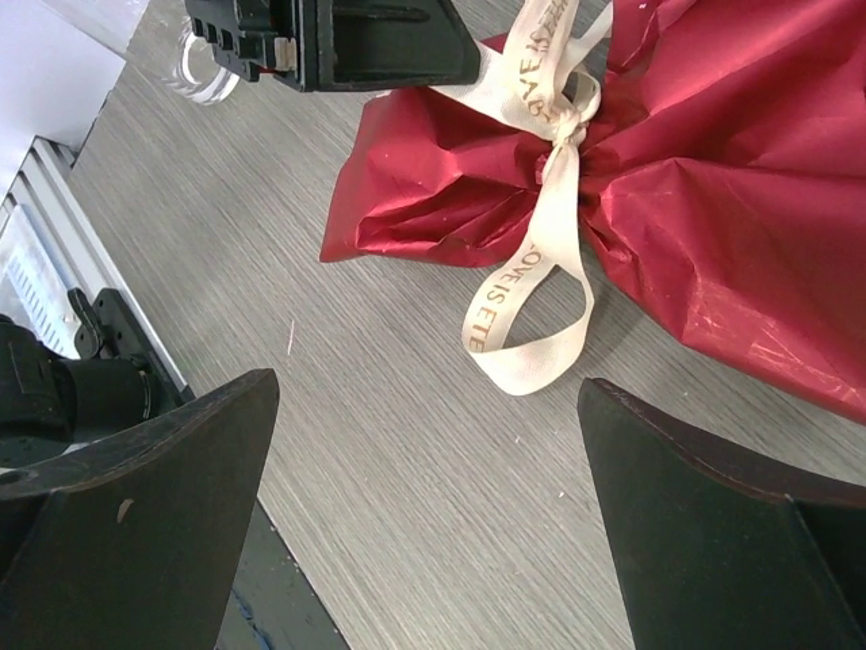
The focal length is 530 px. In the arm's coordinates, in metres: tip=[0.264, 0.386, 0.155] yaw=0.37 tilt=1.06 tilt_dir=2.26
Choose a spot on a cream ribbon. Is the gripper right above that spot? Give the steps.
Cream ribbon: at (521, 80)
Spot straight below the gripper: (560, 384)
Gap right in the picture ~ 0.008 m (as if seen from straight overhead; perspective puts the point's pixel left of the landing spot)
Gap up in the picture ~ 0.120 m
Picture right, in the arm's axes = (cos(yaw), sin(yaw)) = (cos(0.37), sin(0.37)) = (0.932, 0.362)
Picture up, in the arm's axes = (-sin(yaw), cos(yaw)) = (-0.362, 0.932)
Move = gap right * picture right + gap up * picture up = 0.008 * (0.932, 0.362) + 0.120 * (-0.362, 0.932) = (-0.036, 0.115) m
Goal = tip + move = (0.264, 0.386) + (-0.036, 0.115) = (0.228, 0.501) m
Distance to move = sqrt((-0.036)**2 + 0.115**2) = 0.121 m
Lined up (within 0.02 m)? 0.121 >= 0.02, so no
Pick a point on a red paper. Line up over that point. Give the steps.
Red paper: at (723, 155)
Spot straight below the gripper: (560, 384)
Gap right in the picture ~ 0.077 m
Gap up in the picture ~ 0.084 m
Picture right, in the arm's axes = (cos(yaw), sin(yaw)) = (cos(0.37), sin(0.37)) = (0.932, 0.362)
Picture up, in the arm's axes = (-sin(yaw), cos(yaw)) = (-0.362, 0.932)
Move = gap right * picture right + gap up * picture up = 0.077 * (0.932, 0.362) + 0.084 * (-0.362, 0.932) = (0.041, 0.106) m
Goal = tip + move = (0.264, 0.386) + (0.041, 0.106) = (0.305, 0.492) m
Distance to move = sqrt(0.041**2 + 0.106**2) = 0.114 m
Lined up before moving (within 0.02 m)? 0.114 >= 0.02, so no
